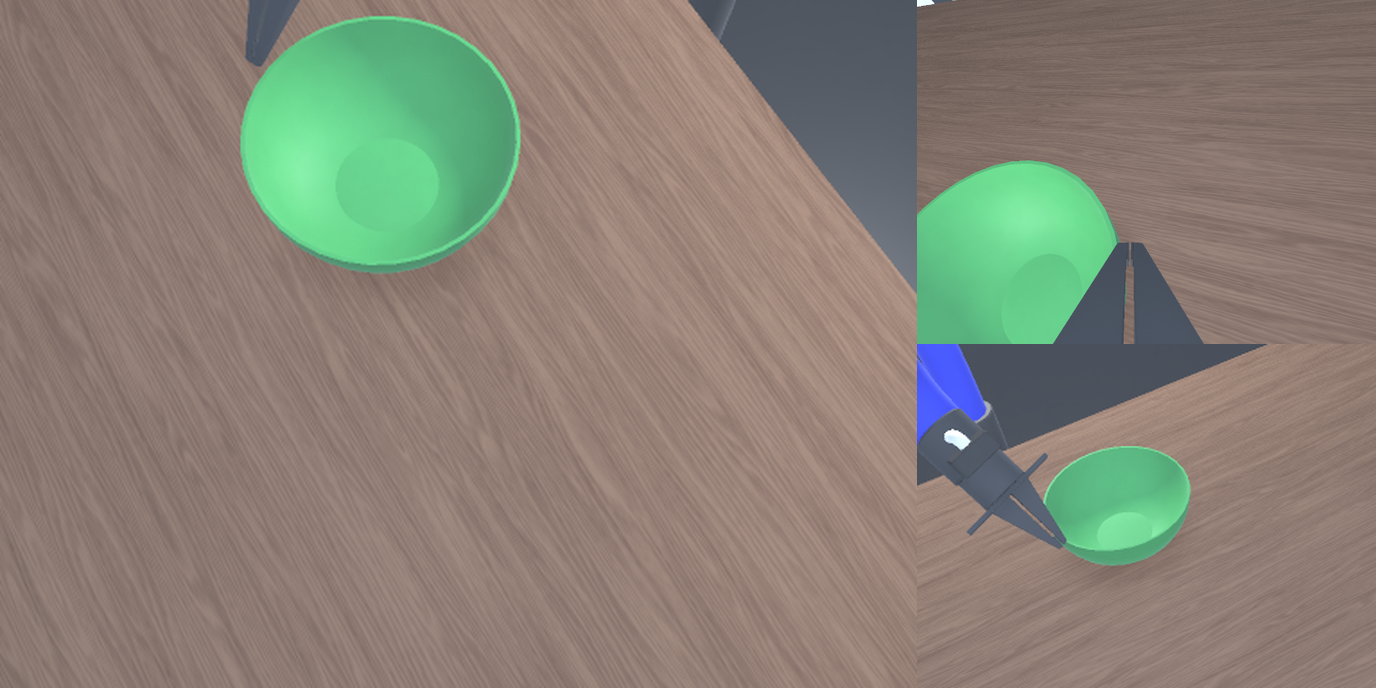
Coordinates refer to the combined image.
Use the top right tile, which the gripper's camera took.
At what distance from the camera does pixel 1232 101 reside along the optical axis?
289mm

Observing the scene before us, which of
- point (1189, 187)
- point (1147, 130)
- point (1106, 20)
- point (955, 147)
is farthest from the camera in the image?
point (1106, 20)

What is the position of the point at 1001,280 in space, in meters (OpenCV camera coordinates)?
(-0.141, 0.105, 0.233)

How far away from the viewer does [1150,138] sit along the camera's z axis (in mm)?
288

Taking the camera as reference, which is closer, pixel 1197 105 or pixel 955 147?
pixel 1197 105

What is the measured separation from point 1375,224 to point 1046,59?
467 mm

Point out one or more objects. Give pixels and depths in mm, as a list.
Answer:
- bowl (986, 276): 232 mm

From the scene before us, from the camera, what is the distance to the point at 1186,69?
13.07 inches

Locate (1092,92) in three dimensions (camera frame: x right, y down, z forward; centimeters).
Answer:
(-7.6, -11.0, 35.0)

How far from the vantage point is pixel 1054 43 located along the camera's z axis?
1.435ft

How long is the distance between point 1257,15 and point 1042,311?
43.5 centimetres

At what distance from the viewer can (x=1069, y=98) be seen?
13.97 inches

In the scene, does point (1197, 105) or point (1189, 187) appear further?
point (1197, 105)

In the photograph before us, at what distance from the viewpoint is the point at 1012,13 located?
21.10 inches

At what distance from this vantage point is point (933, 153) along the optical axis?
0.361m

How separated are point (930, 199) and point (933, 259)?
0.488 ft

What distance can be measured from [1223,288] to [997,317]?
0.201 meters

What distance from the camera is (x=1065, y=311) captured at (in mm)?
210
